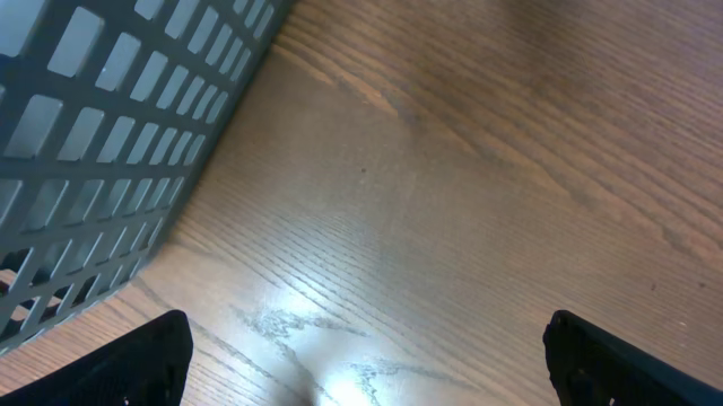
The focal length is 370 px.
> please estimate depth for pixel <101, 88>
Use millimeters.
157 millimeters.
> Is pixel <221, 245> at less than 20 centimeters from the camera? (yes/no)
No.
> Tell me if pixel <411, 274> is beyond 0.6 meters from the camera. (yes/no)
No.
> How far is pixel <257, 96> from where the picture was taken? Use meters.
0.324 meters.
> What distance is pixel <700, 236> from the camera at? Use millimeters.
301 millimeters.
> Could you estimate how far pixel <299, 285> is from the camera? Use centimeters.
32.7 centimeters.
